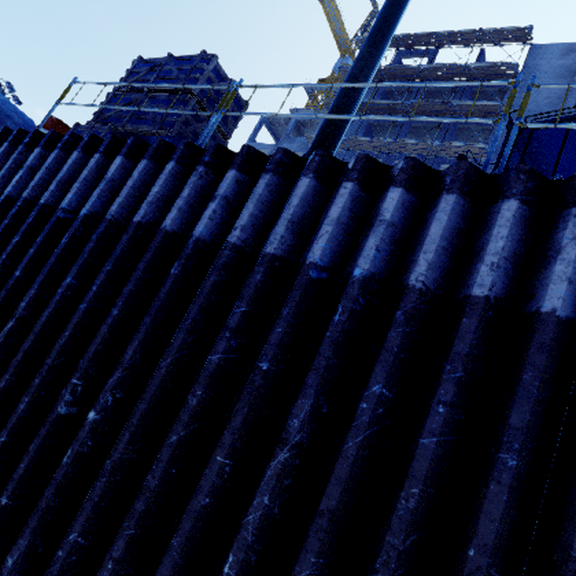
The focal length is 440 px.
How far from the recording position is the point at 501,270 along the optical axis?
3.16 metres

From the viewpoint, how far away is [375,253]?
372cm

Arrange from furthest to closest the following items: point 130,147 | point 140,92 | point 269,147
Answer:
point 269,147 → point 140,92 → point 130,147

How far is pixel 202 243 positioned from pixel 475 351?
3.02m

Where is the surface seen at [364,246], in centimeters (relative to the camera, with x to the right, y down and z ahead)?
(68, -36, 382)

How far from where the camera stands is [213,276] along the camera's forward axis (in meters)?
4.44

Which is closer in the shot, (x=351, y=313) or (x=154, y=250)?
(x=351, y=313)

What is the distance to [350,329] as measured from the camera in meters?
3.53

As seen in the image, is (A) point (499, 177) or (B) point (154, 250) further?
(B) point (154, 250)

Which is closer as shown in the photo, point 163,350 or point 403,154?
point 163,350

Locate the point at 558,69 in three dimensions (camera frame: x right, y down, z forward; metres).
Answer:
(21.03, -16.92, 32.66)

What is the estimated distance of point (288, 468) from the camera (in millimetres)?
3222

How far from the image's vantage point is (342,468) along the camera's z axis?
300cm

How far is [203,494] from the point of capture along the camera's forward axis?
11.2ft

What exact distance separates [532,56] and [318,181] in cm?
3973

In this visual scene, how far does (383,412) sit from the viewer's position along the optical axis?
10.2ft

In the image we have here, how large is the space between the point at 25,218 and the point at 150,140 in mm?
2405

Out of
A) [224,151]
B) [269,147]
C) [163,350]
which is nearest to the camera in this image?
[163,350]

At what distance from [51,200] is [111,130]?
246 centimetres

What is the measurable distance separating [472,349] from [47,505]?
3886mm

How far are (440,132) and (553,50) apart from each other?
10879 mm

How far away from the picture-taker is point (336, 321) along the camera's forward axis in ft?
11.7

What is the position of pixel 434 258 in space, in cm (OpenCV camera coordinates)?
(119, -23, 344)
